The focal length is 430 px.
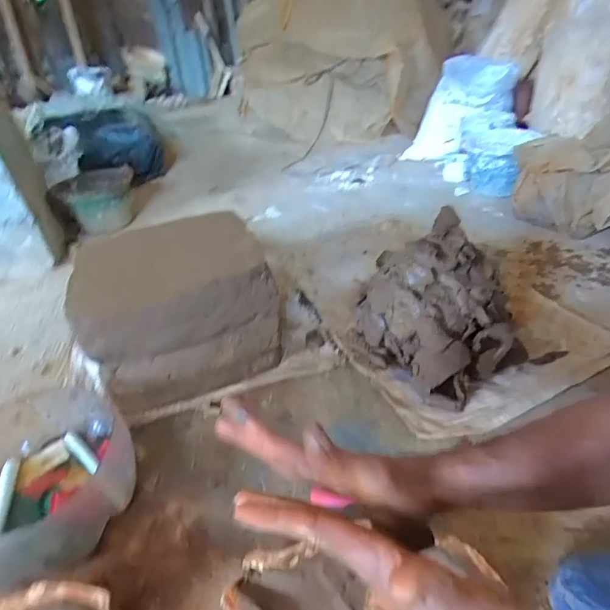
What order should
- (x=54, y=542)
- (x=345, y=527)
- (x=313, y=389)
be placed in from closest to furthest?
(x=345, y=527)
(x=54, y=542)
(x=313, y=389)

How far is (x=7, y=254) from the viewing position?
45.54 inches

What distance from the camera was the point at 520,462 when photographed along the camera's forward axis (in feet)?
1.02

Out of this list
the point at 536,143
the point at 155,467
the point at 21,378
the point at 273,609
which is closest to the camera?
the point at 273,609

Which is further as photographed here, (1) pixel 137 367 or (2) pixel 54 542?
(1) pixel 137 367

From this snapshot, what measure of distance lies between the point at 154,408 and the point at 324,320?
369 mm

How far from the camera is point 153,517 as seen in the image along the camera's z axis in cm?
58.4

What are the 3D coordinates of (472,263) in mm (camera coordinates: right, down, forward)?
(288, -72, 739)

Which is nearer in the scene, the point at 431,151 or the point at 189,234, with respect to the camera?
the point at 189,234

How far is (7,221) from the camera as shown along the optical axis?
112.9cm

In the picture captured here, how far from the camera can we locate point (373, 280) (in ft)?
2.76

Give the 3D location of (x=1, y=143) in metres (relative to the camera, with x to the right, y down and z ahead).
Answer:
(-0.877, -0.465, 1.239)

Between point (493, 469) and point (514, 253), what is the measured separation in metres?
0.87

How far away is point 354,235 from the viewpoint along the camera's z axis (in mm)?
1185

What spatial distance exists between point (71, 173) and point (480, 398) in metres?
1.38

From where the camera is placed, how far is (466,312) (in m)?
0.72

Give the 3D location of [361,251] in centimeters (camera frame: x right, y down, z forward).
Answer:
(15.0, -14.2, 112.9)

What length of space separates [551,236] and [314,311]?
0.66 metres

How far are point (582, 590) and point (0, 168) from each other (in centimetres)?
138.6

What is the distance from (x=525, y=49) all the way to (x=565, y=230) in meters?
1.04

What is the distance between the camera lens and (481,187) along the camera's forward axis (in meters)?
1.35

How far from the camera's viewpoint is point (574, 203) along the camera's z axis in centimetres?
104.7

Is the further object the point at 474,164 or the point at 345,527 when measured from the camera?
the point at 474,164
